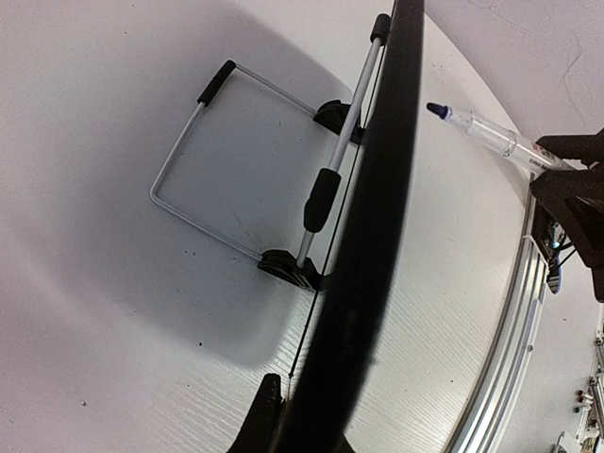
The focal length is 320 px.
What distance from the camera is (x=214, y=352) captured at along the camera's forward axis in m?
0.215

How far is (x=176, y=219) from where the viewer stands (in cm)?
22.8

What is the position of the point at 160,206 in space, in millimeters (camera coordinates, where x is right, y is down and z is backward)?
(-98, -11, -224)

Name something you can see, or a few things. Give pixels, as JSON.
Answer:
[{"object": "wire stand", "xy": [321, 200]}]

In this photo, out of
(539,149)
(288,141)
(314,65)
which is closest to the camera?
(539,149)

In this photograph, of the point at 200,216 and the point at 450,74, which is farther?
the point at 450,74

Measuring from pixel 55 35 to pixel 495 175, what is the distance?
0.619 m

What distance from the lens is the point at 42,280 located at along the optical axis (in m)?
0.174

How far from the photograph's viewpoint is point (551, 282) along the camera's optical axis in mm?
459

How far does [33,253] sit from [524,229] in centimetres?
65.1

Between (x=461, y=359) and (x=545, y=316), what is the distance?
271mm

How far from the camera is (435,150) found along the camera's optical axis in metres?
0.387

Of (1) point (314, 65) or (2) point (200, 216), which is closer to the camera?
(2) point (200, 216)

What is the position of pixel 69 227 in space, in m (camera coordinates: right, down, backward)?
(-0.160, 0.005, -0.191)

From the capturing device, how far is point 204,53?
275 millimetres

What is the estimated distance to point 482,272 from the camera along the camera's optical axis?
0.372 m

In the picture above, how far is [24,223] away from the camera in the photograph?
175 mm

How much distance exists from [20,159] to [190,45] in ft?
0.615
